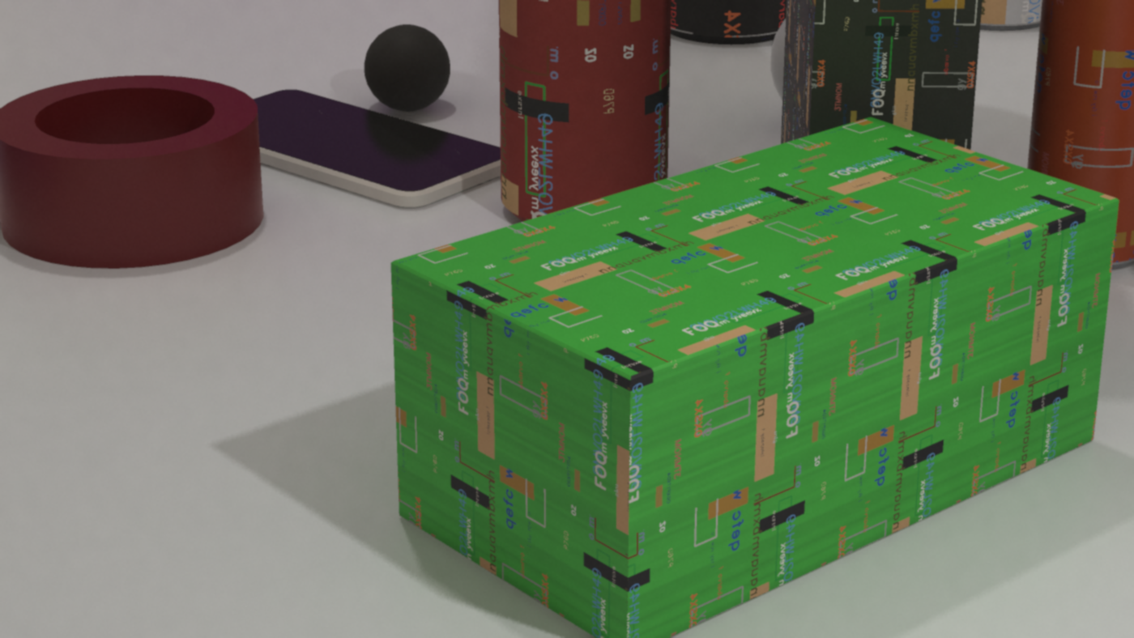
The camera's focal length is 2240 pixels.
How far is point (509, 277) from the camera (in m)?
0.681
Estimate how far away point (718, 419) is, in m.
0.645
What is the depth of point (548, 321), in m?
0.651
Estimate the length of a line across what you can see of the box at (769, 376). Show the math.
True size ≈ 24.9 cm
Opposite edges: (398, 488), (1110, 274)
Size in pixels = √((1110 − 398)² + (488 − 274)²) = 743 px
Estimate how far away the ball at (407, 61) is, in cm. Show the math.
True size ≈ 4.2 cm
Opposite edges: (407, 24), (407, 111)
Size in pixels = 111 − 24 = 87 px
Distance = focal length × true size / size in pixels = 2240 × 4.2 / 87 = 108.1 cm
